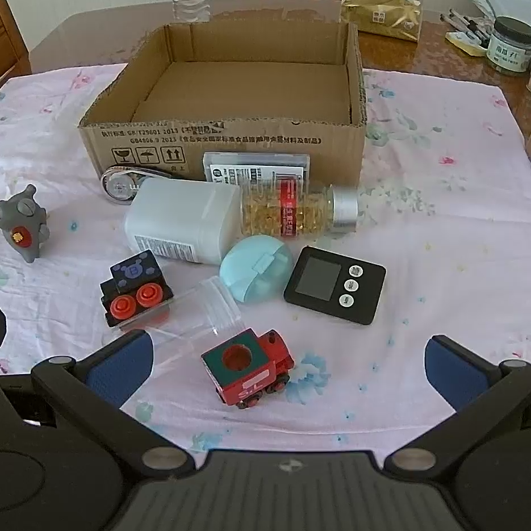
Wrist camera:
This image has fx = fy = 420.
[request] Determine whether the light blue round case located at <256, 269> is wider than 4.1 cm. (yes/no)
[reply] yes
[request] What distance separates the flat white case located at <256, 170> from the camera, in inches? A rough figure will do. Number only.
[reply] 13
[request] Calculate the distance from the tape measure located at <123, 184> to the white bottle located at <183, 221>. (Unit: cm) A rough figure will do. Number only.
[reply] 9
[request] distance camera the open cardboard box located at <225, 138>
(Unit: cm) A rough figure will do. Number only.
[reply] 34
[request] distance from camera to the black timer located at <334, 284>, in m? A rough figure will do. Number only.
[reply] 0.31
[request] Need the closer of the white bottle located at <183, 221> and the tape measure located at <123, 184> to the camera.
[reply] white bottle
